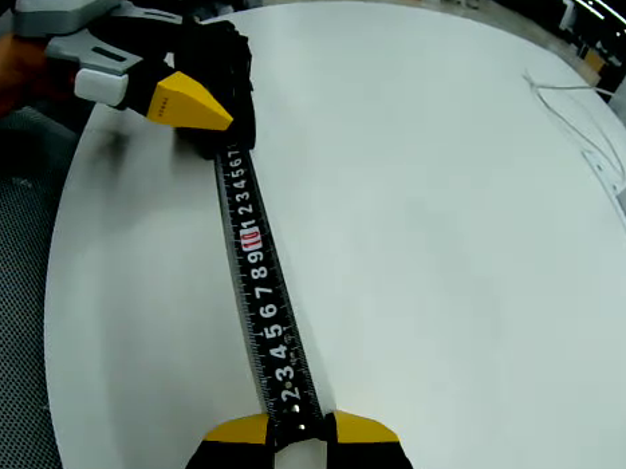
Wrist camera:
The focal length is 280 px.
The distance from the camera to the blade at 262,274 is 5in.
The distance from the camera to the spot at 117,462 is 4in.
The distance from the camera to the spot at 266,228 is 6in.
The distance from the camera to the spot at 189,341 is 5in.
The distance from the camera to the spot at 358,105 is 9in.
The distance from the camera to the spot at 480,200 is 7in.
